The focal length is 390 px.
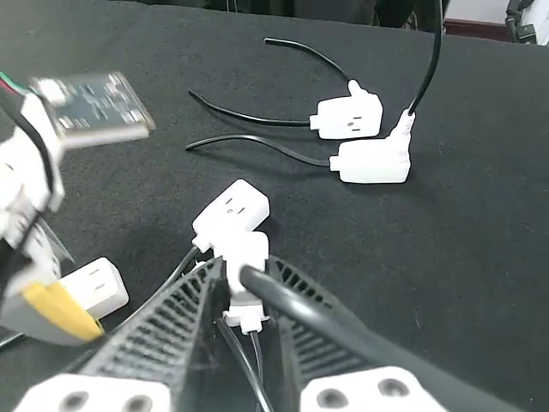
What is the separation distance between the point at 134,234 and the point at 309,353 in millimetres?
211

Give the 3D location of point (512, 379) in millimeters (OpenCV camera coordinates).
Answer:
(129, 96, 207)

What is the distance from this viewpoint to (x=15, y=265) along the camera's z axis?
0.166 metres

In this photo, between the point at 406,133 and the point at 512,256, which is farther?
the point at 406,133

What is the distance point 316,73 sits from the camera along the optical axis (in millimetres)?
347

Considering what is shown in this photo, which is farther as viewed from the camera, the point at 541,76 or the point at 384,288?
the point at 541,76

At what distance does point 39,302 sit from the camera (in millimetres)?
180

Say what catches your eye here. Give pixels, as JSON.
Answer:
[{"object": "plug", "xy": [244, 248]}]

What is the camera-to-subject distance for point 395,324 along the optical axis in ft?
0.743

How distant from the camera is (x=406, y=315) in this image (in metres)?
0.229

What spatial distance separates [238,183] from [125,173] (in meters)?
0.096

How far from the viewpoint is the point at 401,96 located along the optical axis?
12.80 inches

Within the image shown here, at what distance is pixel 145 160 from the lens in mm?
306

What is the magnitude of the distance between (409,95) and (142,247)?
0.796ft

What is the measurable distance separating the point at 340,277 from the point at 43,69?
1.149ft

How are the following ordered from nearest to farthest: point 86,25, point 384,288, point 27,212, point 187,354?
point 187,354, point 27,212, point 384,288, point 86,25

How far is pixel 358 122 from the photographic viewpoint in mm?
299

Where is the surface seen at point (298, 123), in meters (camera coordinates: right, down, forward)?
(0.024, -0.061, 0.310)
